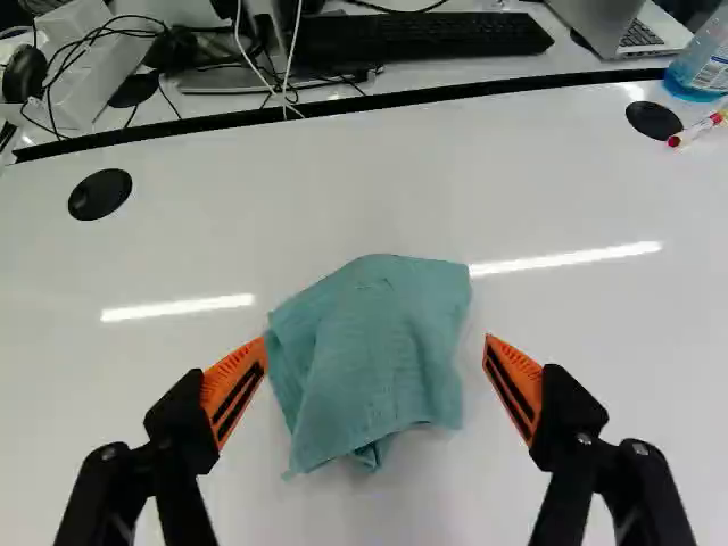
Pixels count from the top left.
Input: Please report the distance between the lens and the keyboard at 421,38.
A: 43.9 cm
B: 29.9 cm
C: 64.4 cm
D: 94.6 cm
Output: A
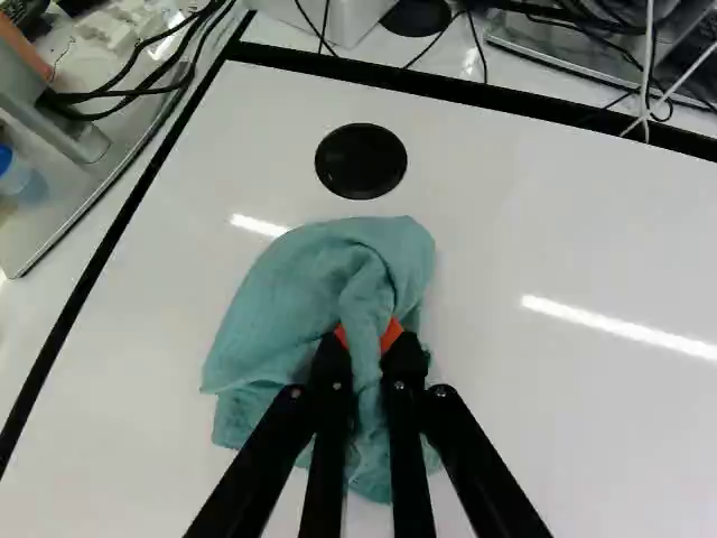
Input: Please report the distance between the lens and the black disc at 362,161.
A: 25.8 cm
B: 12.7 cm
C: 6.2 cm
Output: A
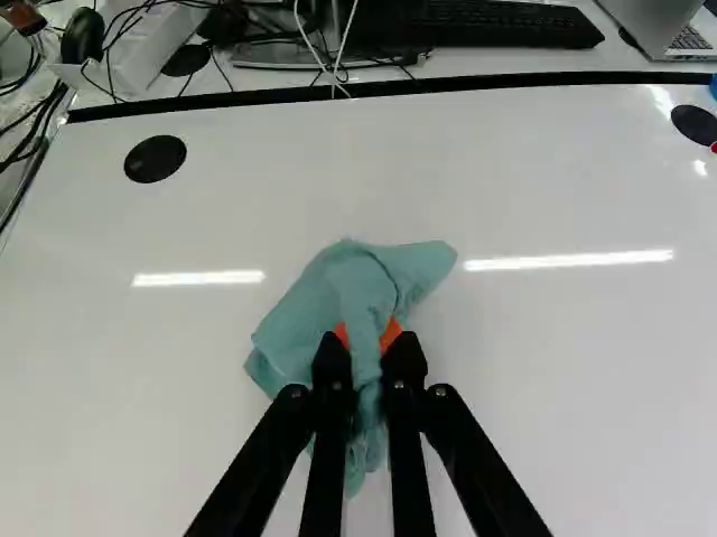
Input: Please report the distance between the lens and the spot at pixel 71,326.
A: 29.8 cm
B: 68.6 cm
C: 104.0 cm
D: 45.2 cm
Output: A
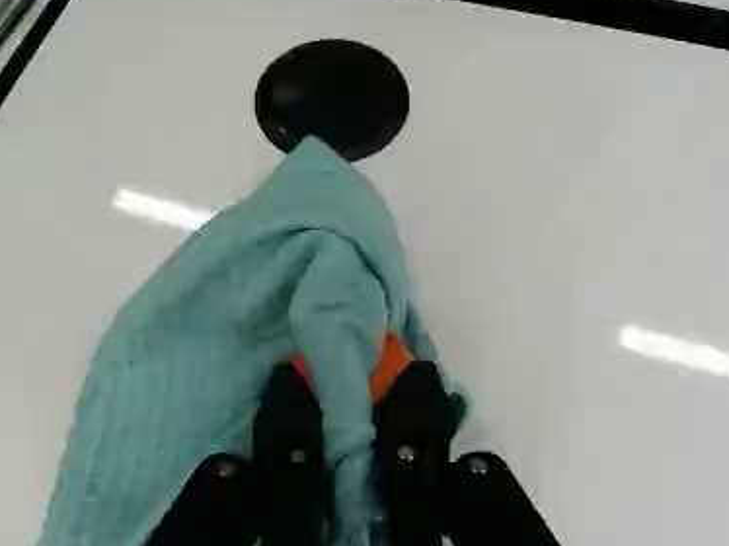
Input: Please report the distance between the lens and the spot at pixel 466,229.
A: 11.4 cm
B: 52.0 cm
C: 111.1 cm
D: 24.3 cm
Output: D
